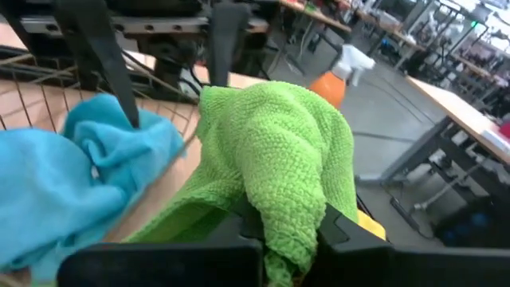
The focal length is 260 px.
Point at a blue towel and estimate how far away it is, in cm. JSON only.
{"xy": [78, 174], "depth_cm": 31.1}
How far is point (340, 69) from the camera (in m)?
0.51
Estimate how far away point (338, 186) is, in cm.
10.5
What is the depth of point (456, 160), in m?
2.14
